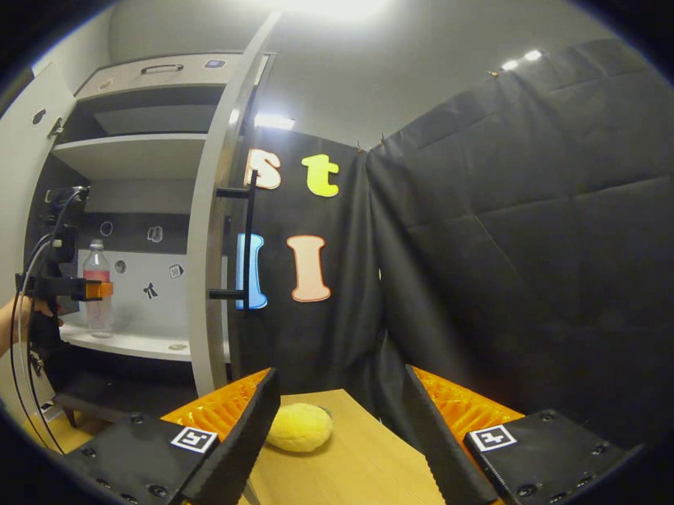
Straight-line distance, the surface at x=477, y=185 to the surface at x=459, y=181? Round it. They're about 0.08 m apart.
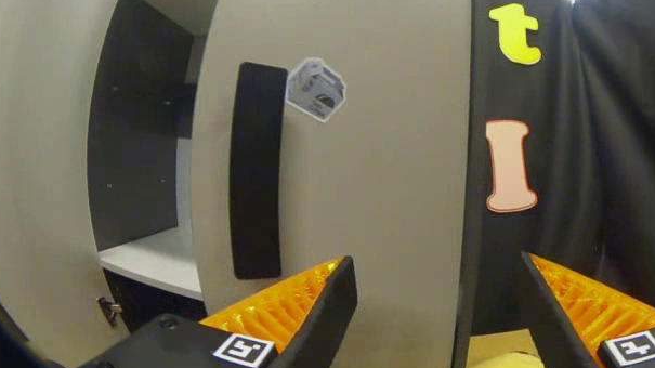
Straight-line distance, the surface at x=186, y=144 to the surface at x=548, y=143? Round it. They're about 1.00 m apart.
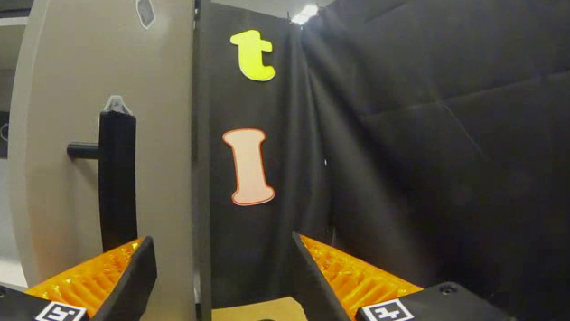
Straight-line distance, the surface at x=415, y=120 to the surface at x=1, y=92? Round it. They're about 1.17 m apart.
